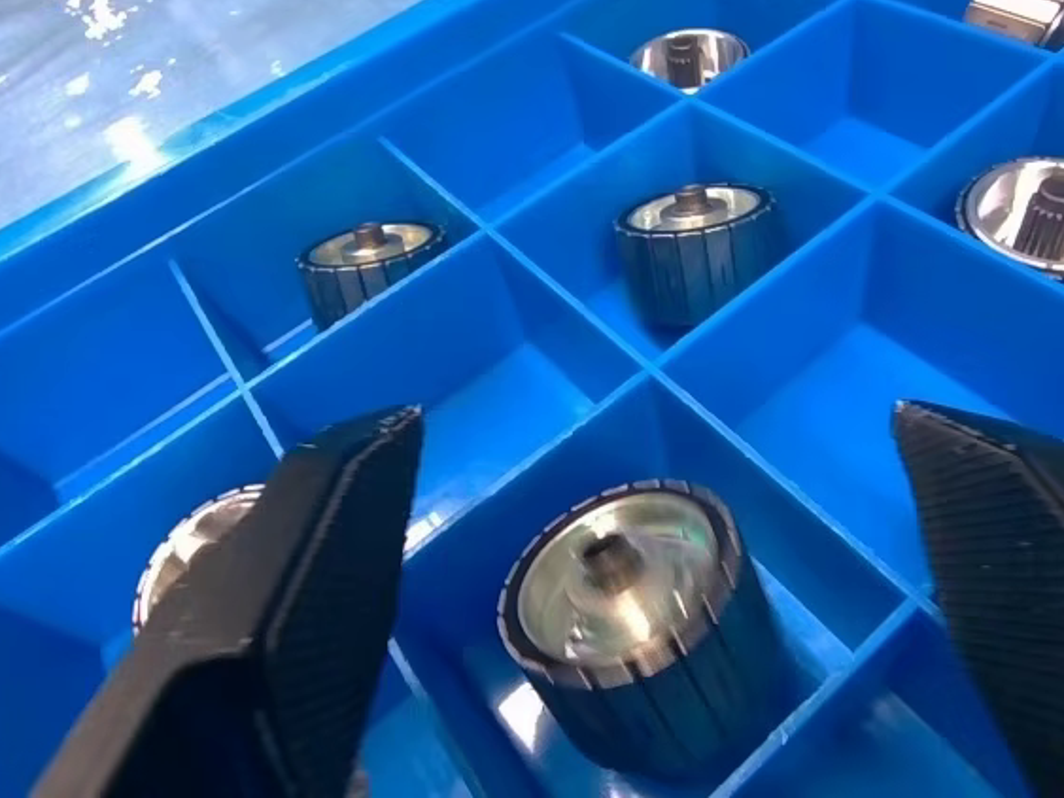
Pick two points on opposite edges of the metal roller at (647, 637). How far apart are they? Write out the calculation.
Actual span ≈ 3.5 cm
Edge pixels: (539, 692), (759, 582)
Span in the image = √((759 - 539)² + (692 - 582)²) = 246 px
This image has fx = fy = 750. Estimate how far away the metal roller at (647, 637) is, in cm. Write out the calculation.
Depth = focal length × actual span / span in the image = 750 × 3.5 / 246 = 10.7 cm
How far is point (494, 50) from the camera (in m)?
0.187
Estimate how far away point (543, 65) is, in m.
0.196
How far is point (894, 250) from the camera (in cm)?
14.9
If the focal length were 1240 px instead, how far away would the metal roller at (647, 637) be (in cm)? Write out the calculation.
Depth = focal length × actual span / span in the image = 1240 × 3.5 / 246 = 17.6 cm
